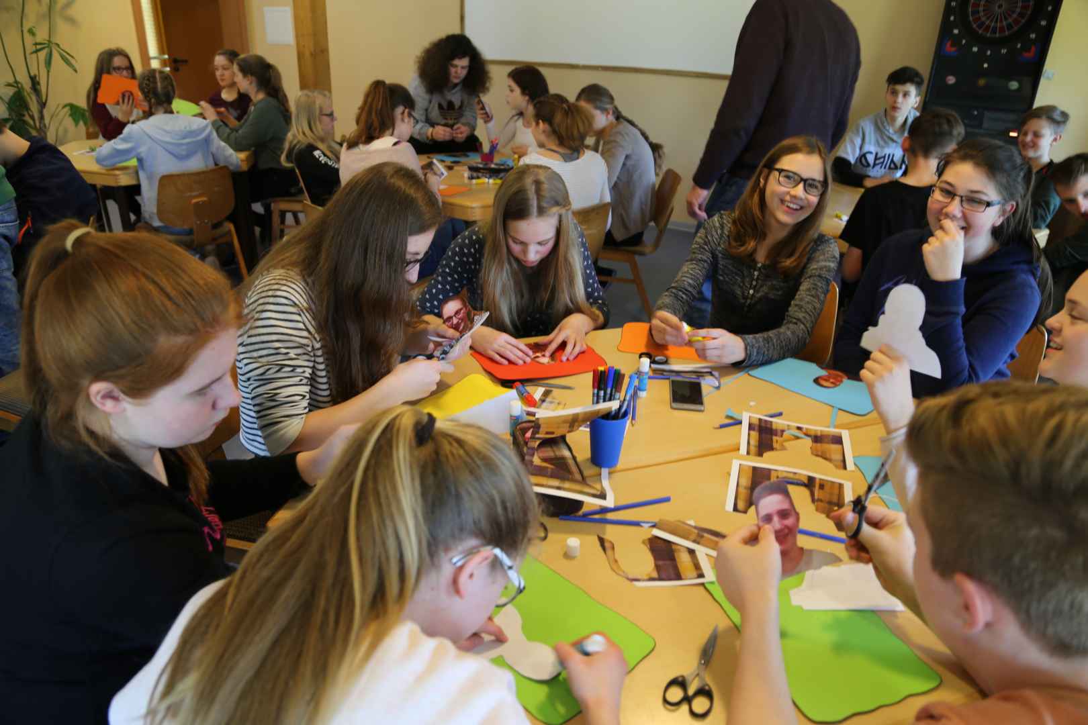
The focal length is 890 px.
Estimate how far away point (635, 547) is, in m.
1.322
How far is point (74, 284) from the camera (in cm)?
111.2
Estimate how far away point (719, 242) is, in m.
2.237
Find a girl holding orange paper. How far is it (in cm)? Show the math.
Pixel: (524, 270)
Endpoints: (524, 362), (526, 164)
Apparent size = sqrt((526 - 524)^2 + (362 - 164)^2) = 198 px
True size ≈ 47.5 cm
Depth = focal length * true size / apparent size = 890 * 47.5 / 198 = 213.5 cm
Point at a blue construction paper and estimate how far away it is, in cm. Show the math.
Pixel: (810, 388)
Endpoints: (757, 368), (872, 405)
Apparent size = sqrt((872 - 757)^2 + (405 - 368)^2) = 121 px
True size ≈ 24.4 cm
Depth = focal length * true size / apparent size = 890 * 24.4 / 121 = 179.5 cm
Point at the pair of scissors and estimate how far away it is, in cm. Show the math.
Pixel: (694, 684)
Endpoints: (688, 711), (717, 625)
Apparent size = sqrt((717 - 688)^2 + (711 - 625)^2) = 91 px
True size ≈ 11.3 cm
Depth = focal length * true size / apparent size = 890 * 11.3 / 91 = 110.5 cm
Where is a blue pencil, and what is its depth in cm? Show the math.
Pixel: (610, 521)
Endpoints: (559, 517), (656, 524)
Apparent size = sqrt((656 - 559)^2 + (524 - 517)^2) = 97 px
True size ≈ 14.8 cm
Depth = focal length * true size / apparent size = 890 * 14.8 / 97 = 135.8 cm
